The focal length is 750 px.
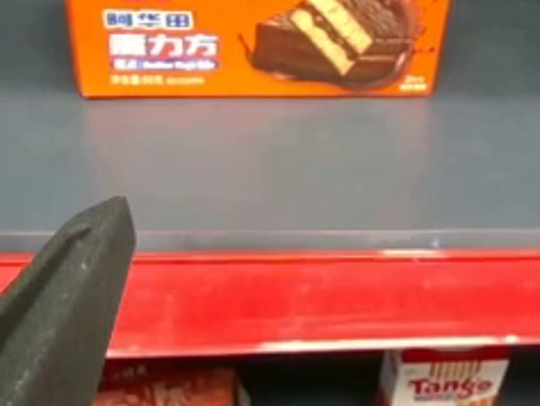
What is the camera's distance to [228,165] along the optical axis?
1.068 ft

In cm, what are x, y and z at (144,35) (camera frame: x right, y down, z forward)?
(-5.4, -7.5, 34.4)

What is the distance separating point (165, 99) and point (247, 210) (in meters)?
0.093

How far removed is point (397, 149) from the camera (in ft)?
1.124

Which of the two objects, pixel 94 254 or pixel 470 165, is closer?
pixel 94 254

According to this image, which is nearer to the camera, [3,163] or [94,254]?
[94,254]

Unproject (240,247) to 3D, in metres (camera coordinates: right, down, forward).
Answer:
(-0.010, 0.017, 0.291)

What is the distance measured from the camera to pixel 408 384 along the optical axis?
0.604 metres

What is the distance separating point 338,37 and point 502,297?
0.146 meters

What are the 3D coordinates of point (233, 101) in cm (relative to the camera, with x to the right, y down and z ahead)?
(-1.6, -4.9, 36.7)

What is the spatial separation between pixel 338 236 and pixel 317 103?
4.02 inches

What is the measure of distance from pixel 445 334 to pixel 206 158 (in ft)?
0.424

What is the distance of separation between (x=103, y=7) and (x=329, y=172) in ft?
0.393

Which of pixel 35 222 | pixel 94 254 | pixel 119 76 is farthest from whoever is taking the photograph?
pixel 119 76

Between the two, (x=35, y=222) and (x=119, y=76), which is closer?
(x=35, y=222)

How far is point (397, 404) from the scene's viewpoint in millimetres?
617

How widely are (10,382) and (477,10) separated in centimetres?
45.7

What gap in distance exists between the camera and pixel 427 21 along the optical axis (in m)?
0.358

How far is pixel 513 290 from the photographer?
0.305 meters

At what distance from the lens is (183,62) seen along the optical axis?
13.96 inches

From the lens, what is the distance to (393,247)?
295 mm

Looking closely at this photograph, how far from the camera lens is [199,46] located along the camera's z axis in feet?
1.148

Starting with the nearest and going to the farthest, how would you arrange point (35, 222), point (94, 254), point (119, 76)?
1. point (94, 254)
2. point (35, 222)
3. point (119, 76)
